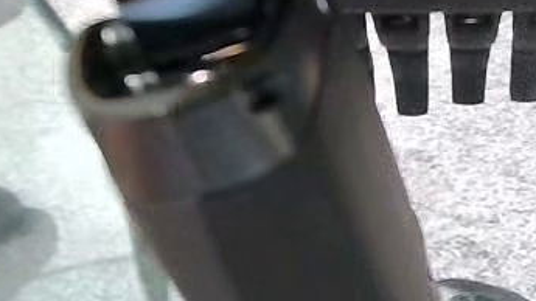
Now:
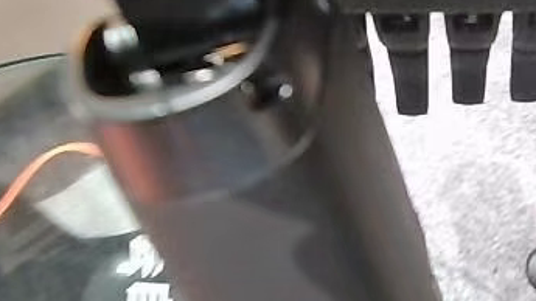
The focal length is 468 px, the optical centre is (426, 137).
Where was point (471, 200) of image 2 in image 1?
hidden
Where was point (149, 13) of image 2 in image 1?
on the gripper
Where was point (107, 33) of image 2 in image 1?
on the gripper
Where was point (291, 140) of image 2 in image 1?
on the gripper
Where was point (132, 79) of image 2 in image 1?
on the gripper
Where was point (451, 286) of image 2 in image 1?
out of view
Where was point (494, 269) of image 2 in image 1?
hidden
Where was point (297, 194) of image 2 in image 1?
on the gripper
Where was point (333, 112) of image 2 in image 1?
on the gripper
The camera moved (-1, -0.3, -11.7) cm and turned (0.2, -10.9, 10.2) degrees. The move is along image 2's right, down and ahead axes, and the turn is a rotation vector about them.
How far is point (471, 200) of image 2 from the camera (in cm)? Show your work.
In image 1: hidden, so can't triangulate
Estimated depth ≈ 60.9 cm
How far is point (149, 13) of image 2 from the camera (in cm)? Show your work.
In image 1: it moves with the camera, so can't triangulate
Estimated depth ≈ 5.4 cm
